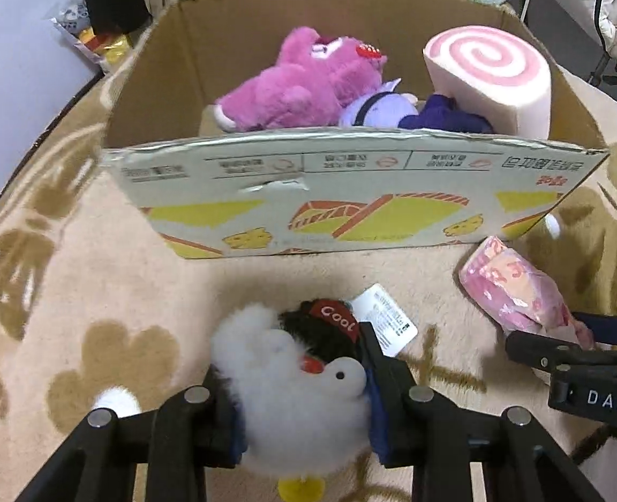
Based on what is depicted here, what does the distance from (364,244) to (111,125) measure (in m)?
0.15

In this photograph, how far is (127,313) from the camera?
0.19 m

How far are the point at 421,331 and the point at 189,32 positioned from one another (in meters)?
0.25

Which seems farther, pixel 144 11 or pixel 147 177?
pixel 144 11

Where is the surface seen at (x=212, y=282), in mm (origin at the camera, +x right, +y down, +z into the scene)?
(-60, 20, 199)

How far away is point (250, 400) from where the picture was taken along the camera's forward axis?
0.08 m

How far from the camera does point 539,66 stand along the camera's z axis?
114mm

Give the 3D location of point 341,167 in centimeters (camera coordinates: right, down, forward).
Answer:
(1.3, -3.2, 12.3)

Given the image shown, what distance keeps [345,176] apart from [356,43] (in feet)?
0.39

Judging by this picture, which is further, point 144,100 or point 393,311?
point 393,311

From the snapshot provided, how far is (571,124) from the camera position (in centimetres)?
13.9

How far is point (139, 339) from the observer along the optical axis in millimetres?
181

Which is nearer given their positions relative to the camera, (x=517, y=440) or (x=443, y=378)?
(x=517, y=440)

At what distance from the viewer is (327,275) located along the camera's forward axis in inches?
7.97

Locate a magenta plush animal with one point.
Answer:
(297, 80)

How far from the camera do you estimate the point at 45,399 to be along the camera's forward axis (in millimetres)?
152

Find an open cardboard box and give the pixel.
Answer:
(356, 198)

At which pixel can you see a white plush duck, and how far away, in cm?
[297,401], 8.4 cm

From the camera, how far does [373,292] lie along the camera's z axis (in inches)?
7.78

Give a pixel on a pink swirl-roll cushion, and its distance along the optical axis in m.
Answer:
[495, 74], 0.125 m

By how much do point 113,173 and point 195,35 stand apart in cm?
14.4

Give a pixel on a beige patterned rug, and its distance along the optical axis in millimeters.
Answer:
(110, 283), 197 millimeters
